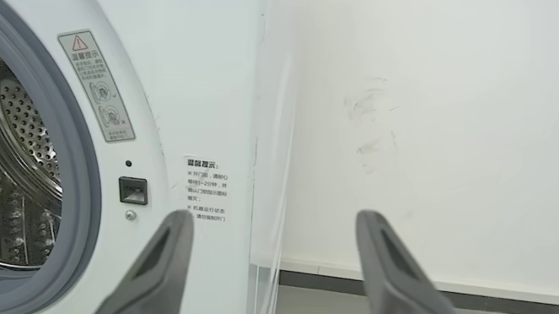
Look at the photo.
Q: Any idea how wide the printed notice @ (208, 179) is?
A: 3.2cm
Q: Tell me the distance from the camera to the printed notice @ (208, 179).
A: 30.2cm
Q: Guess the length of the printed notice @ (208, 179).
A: 4.8cm
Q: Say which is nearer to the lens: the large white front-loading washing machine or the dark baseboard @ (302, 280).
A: the large white front-loading washing machine
